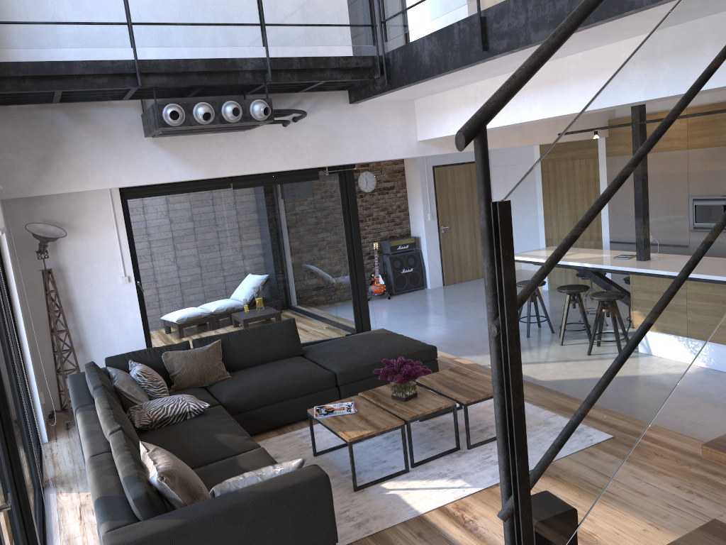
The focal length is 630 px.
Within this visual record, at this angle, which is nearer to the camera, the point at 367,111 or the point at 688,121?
the point at 688,121

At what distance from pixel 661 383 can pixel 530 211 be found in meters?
0.53

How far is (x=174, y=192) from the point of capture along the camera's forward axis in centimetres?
633

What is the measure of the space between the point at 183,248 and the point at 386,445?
12.1 ft

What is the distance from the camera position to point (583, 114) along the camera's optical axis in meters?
1.16

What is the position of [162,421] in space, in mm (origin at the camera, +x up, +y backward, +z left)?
(-959, -4319, 1376)

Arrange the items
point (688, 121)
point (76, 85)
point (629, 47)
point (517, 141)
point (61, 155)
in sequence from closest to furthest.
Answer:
point (688, 121) → point (629, 47) → point (76, 85) → point (61, 155) → point (517, 141)

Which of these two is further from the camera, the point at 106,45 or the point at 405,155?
the point at 405,155

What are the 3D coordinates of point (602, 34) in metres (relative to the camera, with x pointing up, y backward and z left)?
(1.65, -4.19, -1.60)

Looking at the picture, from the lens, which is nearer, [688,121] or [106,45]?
[688,121]

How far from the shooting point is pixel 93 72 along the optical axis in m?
4.80

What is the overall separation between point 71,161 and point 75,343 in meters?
1.72

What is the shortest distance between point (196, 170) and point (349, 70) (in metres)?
1.72

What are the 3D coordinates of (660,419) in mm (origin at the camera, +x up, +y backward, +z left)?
(-1070, -4920, -2328)

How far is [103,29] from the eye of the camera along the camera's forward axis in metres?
4.79

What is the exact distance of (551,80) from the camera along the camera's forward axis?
5.18 m

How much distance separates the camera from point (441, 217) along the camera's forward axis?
11052 millimetres

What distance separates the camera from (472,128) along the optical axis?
1.09 metres

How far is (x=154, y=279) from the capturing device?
7050mm

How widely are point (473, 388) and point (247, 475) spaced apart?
2.00m

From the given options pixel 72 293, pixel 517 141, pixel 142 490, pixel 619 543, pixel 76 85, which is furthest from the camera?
pixel 517 141

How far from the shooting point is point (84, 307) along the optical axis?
5.98 m

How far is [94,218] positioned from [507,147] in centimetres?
474
